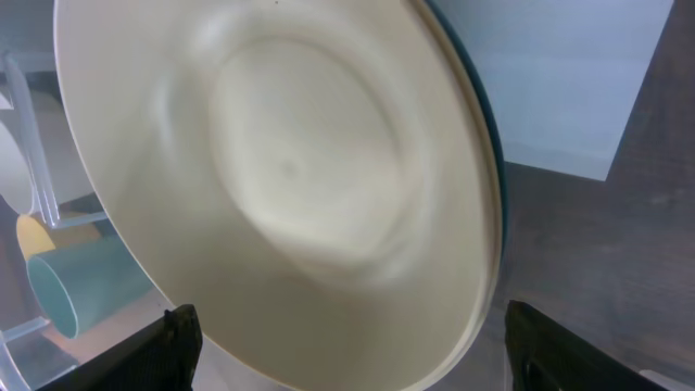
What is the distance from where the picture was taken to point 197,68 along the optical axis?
18.1 centimetres

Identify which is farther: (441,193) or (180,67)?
(180,67)

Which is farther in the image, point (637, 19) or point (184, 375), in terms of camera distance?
point (637, 19)

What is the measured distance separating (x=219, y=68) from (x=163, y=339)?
145 mm

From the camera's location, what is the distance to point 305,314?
0.630ft

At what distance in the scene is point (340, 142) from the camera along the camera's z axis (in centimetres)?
16.6

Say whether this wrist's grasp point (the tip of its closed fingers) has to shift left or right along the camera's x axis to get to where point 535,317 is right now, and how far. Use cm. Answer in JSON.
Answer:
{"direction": "right", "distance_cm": 4.5}

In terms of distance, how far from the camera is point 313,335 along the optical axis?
182 mm

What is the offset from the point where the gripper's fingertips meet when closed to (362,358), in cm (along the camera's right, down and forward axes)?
(0.8, 3.9, 6.2)

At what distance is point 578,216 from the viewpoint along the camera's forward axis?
0.478 feet

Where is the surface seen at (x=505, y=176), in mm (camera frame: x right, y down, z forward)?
(71, -8, 156)

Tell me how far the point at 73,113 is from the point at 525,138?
208mm

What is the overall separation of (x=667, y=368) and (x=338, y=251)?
0.149 metres

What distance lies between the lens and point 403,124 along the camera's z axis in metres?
0.144

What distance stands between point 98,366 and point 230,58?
151mm

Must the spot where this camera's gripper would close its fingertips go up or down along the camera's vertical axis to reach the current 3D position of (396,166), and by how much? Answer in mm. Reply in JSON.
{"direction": "up", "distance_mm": 47}

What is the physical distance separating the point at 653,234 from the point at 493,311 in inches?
2.97

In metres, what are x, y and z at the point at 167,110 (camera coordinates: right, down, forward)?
(-0.096, -0.046, 0.190)

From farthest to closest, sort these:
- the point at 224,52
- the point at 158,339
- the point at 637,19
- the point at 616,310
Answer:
the point at 224,52 > the point at 616,310 > the point at 637,19 > the point at 158,339

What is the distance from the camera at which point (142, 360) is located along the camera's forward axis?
6.8cm

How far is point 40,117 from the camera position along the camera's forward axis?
0.566 feet

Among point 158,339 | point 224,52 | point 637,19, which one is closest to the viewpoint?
point 158,339

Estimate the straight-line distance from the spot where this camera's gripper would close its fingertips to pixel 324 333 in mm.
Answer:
93

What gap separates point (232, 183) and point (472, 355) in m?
0.166

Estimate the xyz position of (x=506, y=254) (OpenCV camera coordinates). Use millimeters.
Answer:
(77, 29, 166)

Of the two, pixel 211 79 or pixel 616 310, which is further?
pixel 211 79

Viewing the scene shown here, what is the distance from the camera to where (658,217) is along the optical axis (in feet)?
0.434
